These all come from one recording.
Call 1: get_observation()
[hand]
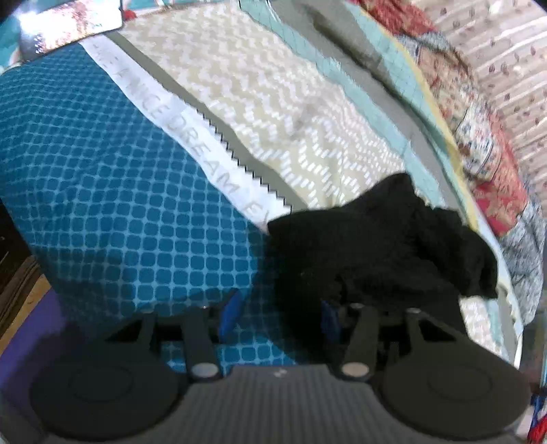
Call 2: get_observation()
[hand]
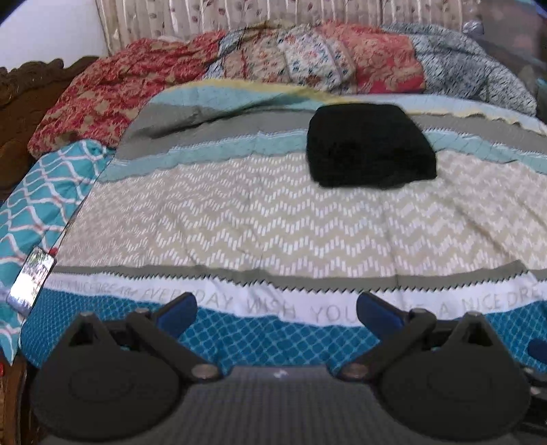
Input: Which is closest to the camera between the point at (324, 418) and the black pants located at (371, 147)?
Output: Pretty sure it's the point at (324, 418).
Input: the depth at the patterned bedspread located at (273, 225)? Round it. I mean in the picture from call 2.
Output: 35 cm from the camera.
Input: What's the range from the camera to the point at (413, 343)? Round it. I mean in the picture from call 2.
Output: I'd say 7 cm.
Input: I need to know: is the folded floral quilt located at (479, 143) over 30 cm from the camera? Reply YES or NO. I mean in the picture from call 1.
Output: YES.
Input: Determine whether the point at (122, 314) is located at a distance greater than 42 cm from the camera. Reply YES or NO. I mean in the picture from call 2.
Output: NO.
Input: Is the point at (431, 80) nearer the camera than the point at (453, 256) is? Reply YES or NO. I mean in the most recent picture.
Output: NO.
